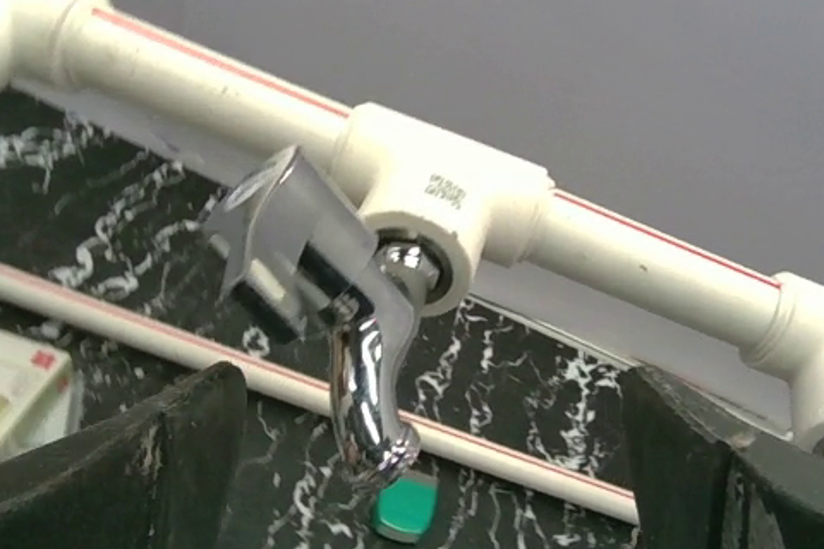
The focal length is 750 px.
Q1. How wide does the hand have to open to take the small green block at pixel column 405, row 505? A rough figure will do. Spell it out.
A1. Four centimetres

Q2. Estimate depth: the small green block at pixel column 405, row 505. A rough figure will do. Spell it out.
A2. Fifty-six centimetres

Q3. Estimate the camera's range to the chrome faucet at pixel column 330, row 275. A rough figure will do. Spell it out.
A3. Sixteen centimetres

